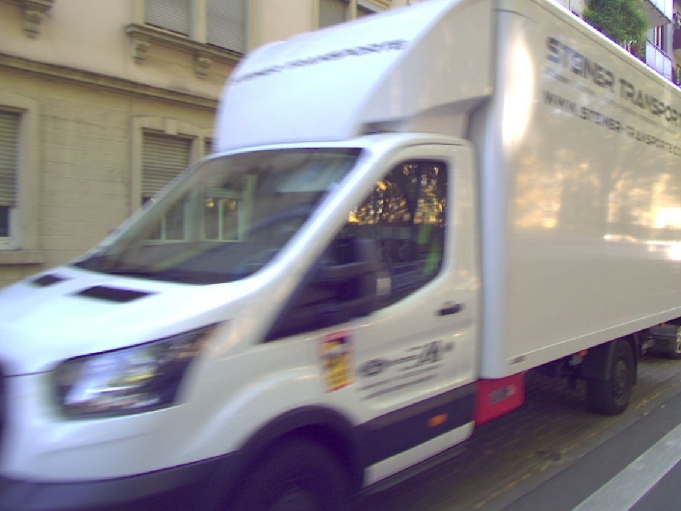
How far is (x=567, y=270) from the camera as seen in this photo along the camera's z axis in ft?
13.6

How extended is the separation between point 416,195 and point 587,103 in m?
1.69

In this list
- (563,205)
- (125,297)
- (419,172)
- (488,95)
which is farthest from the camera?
(563,205)

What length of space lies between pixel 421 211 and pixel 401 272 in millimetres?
393

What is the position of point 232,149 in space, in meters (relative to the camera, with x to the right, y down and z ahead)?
(-0.67, -0.64, 3.80)

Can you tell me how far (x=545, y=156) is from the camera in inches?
151

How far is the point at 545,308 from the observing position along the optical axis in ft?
12.9

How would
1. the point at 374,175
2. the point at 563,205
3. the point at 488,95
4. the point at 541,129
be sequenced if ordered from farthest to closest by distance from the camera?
the point at 563,205 → the point at 541,129 → the point at 488,95 → the point at 374,175

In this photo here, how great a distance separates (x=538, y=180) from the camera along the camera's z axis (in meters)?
3.78

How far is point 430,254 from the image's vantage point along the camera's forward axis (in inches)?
140

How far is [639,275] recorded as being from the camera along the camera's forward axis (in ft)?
17.2

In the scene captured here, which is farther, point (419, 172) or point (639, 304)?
point (639, 304)

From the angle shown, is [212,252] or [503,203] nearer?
[212,252]

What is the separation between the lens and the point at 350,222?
2773 millimetres

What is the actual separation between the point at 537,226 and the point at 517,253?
0.29 meters

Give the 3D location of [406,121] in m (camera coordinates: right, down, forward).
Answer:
(0.37, -0.72, 3.29)

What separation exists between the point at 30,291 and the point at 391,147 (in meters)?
1.85

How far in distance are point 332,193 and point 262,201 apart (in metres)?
0.35

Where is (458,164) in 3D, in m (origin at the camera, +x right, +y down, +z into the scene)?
(0.69, -0.51, 3.41)

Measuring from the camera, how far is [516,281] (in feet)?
11.9

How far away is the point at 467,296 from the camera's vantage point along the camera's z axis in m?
3.40

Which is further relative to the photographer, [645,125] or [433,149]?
[645,125]

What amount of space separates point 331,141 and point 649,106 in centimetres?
356
